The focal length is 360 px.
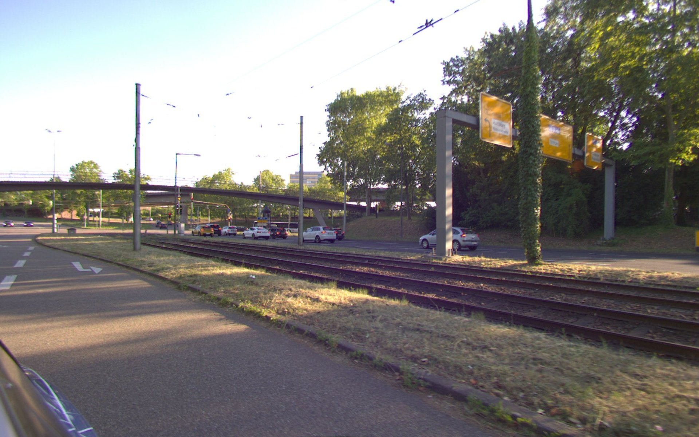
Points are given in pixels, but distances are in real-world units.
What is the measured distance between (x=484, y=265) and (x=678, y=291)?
5.15 meters

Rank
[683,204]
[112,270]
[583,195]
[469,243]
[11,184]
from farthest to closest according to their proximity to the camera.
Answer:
[11,184] > [683,204] > [583,195] > [469,243] > [112,270]

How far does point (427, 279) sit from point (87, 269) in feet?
38.6

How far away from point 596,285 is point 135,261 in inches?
583

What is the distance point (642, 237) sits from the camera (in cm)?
2498

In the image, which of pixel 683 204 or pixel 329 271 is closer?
pixel 329 271

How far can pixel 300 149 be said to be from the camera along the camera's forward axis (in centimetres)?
2318

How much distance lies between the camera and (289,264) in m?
13.4

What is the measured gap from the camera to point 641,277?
9.01 meters

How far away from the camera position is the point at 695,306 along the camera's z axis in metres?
6.41

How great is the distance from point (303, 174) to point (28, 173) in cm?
4020

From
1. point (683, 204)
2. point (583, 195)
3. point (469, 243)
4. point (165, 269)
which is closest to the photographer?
point (165, 269)

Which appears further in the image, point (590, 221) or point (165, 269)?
point (590, 221)

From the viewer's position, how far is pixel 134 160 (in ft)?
58.2

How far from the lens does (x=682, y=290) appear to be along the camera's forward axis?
8093 millimetres

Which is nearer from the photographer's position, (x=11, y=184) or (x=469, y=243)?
(x=469, y=243)

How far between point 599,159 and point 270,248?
71.3ft

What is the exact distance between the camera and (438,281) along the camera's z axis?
32.5 feet

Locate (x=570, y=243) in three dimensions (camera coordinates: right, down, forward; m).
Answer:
(17.02, 1.95, 27.31)

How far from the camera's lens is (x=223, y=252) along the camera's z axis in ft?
69.5

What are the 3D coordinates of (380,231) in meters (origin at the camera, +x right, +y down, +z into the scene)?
(4.54, 1.78, 45.71)

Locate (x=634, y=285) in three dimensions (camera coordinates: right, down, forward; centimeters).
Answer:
(702, 160, 877)

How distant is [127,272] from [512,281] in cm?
1165
